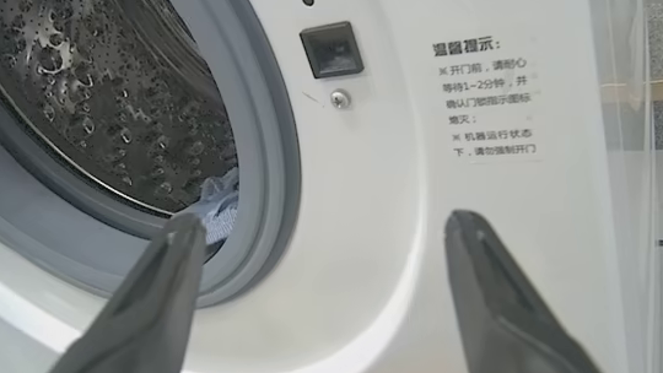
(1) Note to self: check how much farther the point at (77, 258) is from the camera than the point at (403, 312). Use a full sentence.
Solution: The distance from the camera to the point at (77, 258) minus the distance to the point at (403, 312) comes out to 15.5 centimetres.
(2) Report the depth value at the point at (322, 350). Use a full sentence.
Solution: The camera's distance to the point at (322, 350) comes out to 38.1 centimetres.
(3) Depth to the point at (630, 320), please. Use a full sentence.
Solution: The range from the camera to the point at (630, 320) is 26.7 centimetres.
